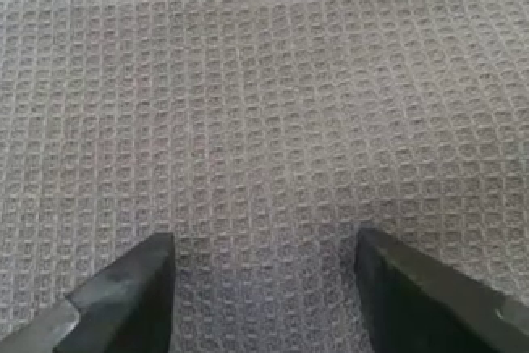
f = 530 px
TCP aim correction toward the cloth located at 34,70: left by 5.6 centimeters, up by 3.4 centimeters
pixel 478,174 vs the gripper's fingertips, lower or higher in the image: higher
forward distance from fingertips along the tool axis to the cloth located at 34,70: 3.8 centimeters
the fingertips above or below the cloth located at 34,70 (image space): below
